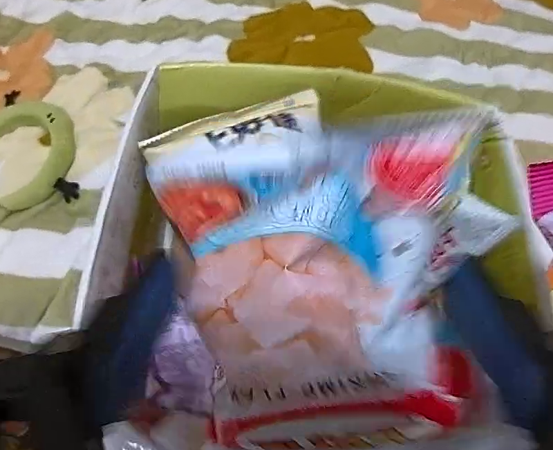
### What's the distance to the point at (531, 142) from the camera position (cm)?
Depth: 65.0 cm.

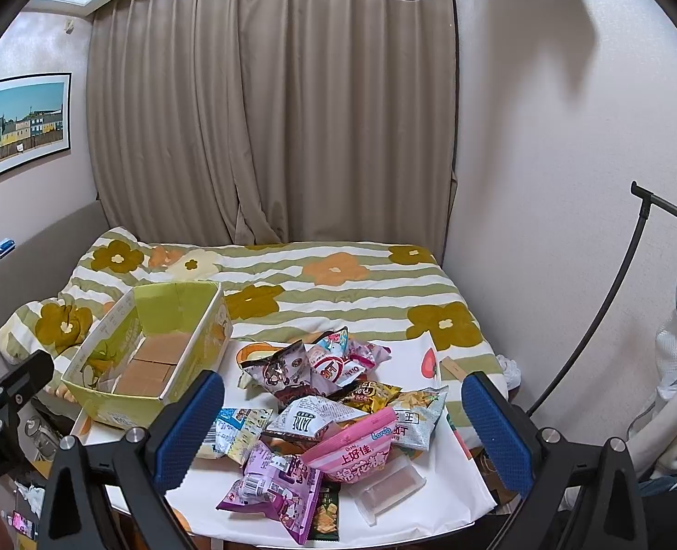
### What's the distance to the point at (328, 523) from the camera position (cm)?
Depth: 25.1 cm.

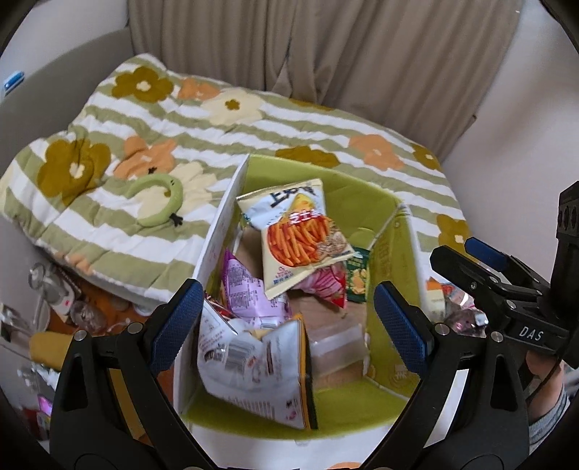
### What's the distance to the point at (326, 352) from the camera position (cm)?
Depth: 25.9 cm.

